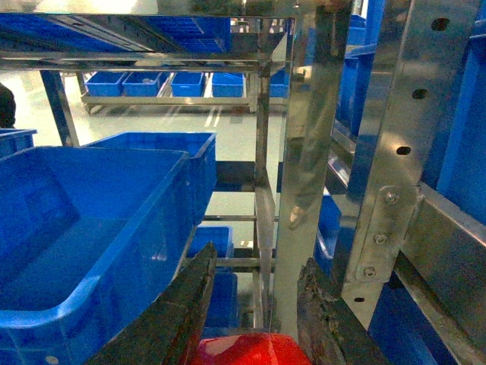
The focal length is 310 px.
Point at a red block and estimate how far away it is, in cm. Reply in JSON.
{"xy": [250, 350], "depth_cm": 7.8}
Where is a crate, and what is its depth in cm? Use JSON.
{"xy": [77, 229], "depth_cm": 62.1}
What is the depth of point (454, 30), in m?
0.215
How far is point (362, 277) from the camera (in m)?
0.340
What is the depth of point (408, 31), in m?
0.216
